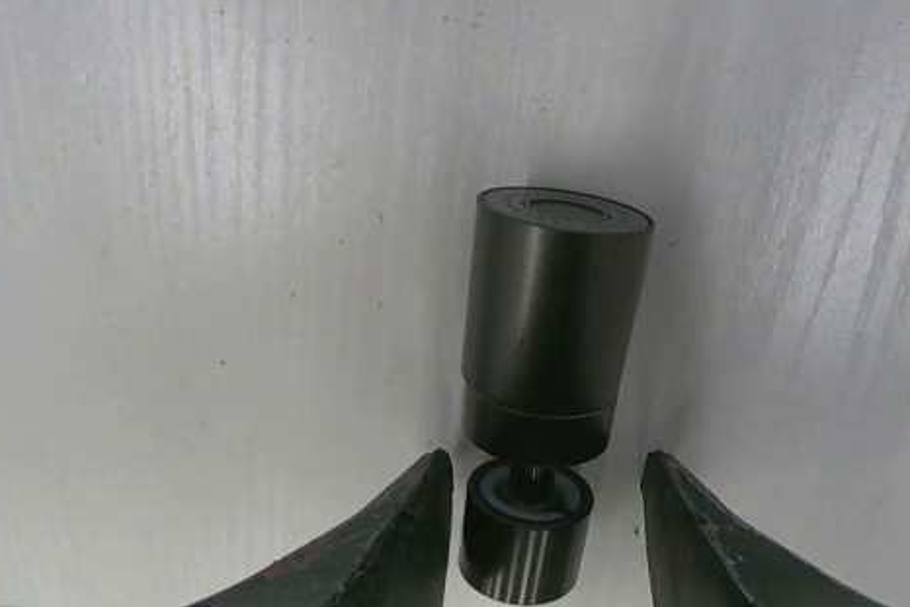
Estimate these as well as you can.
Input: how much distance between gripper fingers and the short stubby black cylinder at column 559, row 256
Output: Approximately 5.3 centimeters.
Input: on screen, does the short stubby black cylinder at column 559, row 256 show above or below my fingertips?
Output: Above.
